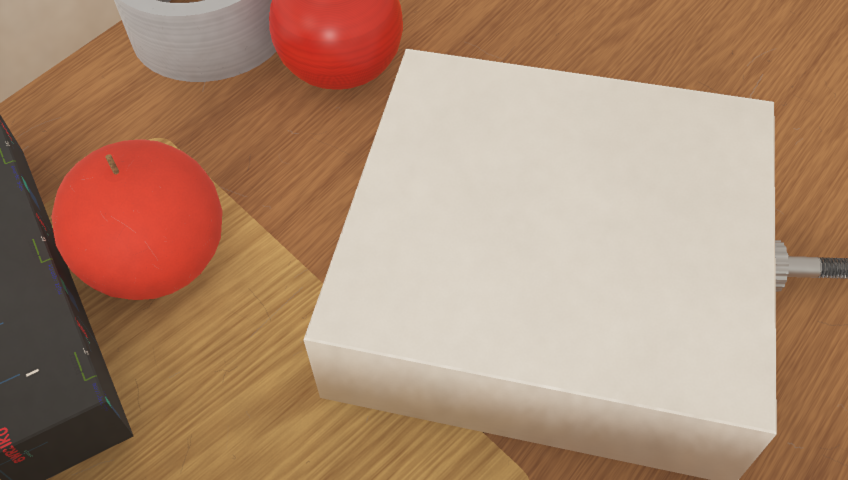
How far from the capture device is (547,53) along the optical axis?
19.53 inches

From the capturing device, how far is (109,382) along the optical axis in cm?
36.7

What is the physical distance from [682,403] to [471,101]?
170 mm

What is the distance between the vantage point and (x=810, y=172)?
1.446 ft

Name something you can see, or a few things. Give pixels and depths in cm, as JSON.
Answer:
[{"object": "box", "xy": [561, 265], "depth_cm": 34.4}]

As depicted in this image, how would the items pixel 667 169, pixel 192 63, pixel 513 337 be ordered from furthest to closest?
pixel 192 63
pixel 667 169
pixel 513 337

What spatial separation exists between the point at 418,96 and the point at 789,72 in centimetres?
22.8

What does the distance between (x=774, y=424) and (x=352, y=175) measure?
0.239 meters

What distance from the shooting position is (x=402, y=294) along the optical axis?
1.109 feet

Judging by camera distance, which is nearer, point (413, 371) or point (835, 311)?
point (413, 371)

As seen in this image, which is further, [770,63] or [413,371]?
[770,63]

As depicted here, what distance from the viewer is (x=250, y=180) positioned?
445mm

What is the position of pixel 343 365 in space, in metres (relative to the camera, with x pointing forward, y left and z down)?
(0.339, 0.032, 0.050)

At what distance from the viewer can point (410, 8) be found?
20.53 inches

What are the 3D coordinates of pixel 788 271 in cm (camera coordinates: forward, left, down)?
(38.2, -16.5, 1.4)

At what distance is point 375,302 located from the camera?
0.336 meters

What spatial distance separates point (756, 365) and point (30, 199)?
0.325m

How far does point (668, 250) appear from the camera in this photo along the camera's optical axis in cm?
34.8
